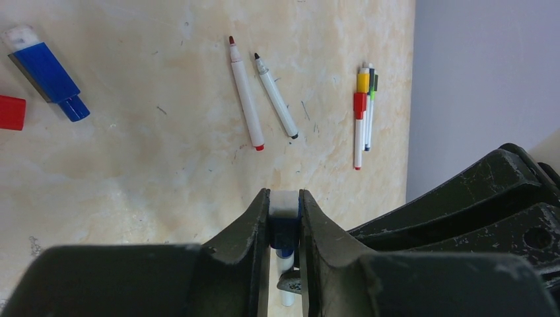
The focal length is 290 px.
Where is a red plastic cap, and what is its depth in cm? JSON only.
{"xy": [12, 105], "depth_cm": 11.2}
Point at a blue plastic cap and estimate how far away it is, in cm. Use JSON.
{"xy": [72, 105], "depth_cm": 12.8}
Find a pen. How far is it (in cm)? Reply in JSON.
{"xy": [279, 104], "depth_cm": 24.6}
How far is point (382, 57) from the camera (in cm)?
42.6
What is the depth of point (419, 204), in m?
0.14
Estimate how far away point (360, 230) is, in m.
0.15
